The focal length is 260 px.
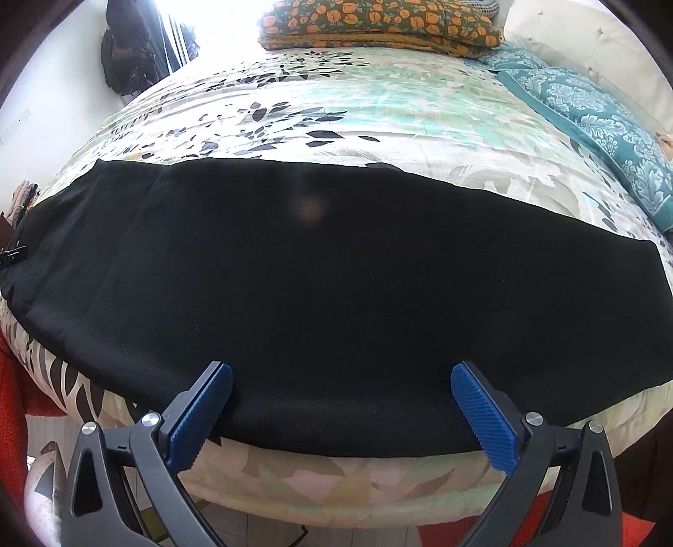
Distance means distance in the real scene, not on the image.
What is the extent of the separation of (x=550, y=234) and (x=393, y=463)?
179 mm

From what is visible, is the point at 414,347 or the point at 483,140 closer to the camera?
the point at 414,347

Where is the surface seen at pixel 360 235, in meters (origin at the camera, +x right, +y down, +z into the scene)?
(0.011, -0.031, 0.146)

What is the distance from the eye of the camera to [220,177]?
17.6 cm

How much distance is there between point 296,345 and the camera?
117 millimetres

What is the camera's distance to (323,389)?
0.11m

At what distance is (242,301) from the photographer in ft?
0.42

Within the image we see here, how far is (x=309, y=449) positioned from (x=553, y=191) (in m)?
0.29

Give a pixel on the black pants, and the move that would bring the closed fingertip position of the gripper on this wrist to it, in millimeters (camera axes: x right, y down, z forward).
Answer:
(328, 294), offset (-7, -34, 0)

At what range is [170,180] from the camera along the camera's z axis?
0.594ft

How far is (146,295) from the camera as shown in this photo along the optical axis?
0.425 feet

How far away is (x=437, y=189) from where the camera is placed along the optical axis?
0.16 metres

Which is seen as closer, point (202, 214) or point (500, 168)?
point (202, 214)

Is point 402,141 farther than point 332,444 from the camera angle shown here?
Yes

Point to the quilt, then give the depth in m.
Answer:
[420, 97], 0.313 m

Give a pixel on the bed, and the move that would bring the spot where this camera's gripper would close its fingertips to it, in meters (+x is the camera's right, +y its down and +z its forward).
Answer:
[378,126], offset (0.041, -0.216, 0.113)

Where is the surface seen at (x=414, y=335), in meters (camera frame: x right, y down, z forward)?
(0.035, 0.022, 0.118)

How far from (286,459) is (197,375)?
58mm

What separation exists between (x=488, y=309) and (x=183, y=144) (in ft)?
1.23

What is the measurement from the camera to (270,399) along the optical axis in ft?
0.34
